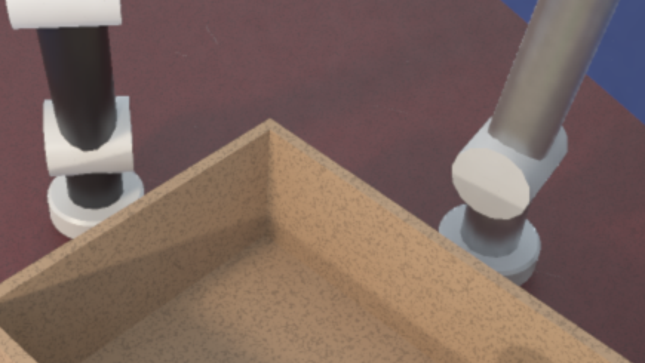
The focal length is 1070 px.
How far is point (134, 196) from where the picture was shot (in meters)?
1.282

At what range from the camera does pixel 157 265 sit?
1.154m

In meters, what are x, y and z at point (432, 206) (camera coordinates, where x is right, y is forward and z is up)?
(0.139, 1.356, -0.032)

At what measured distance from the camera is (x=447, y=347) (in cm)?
114.4

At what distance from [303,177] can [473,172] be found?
0.610 ft

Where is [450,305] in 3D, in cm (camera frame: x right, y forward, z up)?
(13.2, 110.6, -12.9)

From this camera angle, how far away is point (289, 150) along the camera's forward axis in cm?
117.4

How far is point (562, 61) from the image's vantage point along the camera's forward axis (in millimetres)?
1044

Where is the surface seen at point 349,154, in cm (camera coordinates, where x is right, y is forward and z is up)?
(3.5, 141.7, 3.5)

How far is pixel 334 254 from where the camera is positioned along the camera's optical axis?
3.970 ft

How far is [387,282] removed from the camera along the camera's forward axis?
1163 mm

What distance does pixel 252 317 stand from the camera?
47.23 inches

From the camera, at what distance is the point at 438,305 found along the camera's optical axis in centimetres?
112.0
